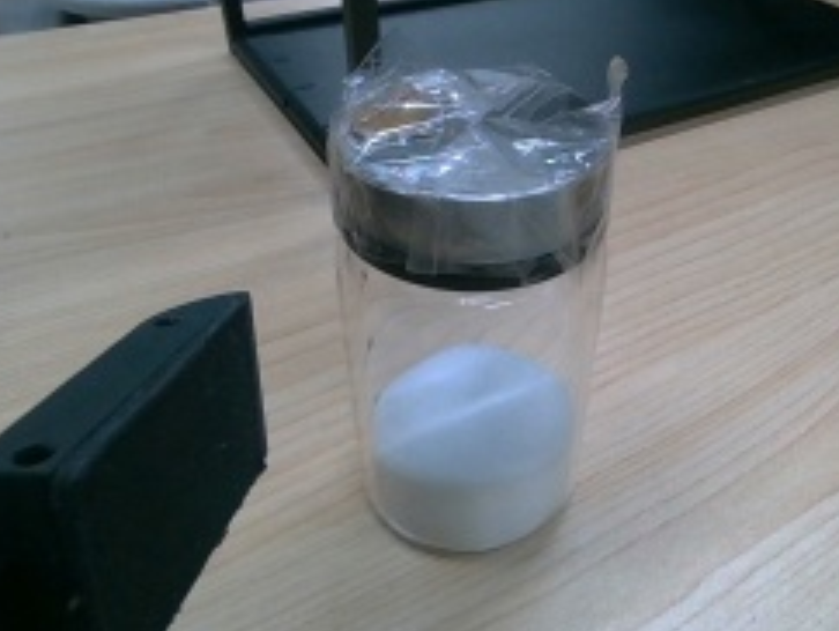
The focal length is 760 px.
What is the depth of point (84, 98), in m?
0.398
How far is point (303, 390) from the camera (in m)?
0.240
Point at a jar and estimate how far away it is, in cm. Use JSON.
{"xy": [469, 150], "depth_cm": 14.0}
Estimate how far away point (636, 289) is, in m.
0.290
